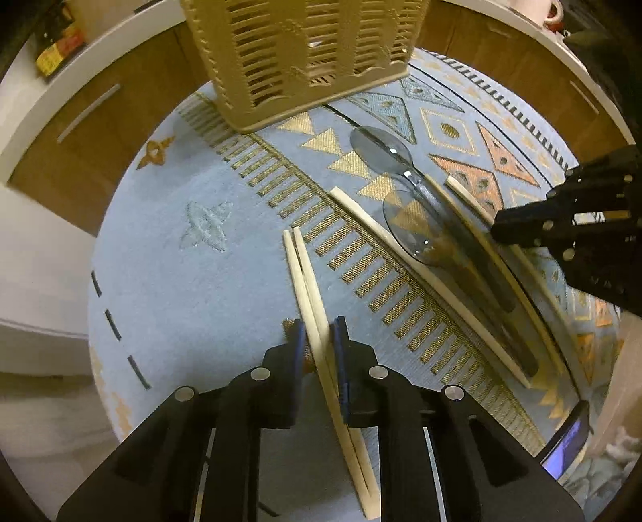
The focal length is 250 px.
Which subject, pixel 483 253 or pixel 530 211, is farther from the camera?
pixel 483 253

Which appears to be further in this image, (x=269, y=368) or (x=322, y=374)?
(x=322, y=374)

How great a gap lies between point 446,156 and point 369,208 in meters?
0.083

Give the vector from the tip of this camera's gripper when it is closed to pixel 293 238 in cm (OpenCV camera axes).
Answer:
(-1.6, -5.1, 1.2)

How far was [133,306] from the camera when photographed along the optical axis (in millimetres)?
133

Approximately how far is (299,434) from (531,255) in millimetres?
204

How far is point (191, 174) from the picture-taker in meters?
0.155

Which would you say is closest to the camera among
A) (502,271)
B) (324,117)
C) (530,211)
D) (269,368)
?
(269,368)

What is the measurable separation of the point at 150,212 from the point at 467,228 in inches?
8.91

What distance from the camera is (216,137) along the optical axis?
16.3 centimetres

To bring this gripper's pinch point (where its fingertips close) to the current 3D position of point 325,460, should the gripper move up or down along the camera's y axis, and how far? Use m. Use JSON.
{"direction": "down", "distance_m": 0.078}

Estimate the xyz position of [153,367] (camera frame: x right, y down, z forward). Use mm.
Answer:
(-108, 65, 124)

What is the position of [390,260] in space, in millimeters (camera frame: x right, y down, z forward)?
(40, -3, 139)

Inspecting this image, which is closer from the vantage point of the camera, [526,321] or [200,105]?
[526,321]

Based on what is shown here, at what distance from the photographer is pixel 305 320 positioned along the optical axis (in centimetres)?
13.1

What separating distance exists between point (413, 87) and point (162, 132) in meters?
0.241

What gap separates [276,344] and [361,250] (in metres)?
0.071

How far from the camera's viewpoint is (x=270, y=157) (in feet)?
0.513

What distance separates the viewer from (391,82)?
179 mm

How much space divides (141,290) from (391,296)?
162 mm

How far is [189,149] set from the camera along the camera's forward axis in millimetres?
161

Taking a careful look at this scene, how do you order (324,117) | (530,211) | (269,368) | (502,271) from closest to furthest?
1. (269,368)
2. (530,211)
3. (502,271)
4. (324,117)

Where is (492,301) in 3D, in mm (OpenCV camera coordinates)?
(113, 23, 132)

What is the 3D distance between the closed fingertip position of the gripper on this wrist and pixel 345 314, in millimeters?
16

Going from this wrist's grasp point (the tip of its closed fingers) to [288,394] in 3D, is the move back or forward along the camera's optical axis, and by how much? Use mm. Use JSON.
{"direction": "back", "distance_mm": 58}

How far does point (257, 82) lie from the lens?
0.126 meters

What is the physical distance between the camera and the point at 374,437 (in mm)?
115
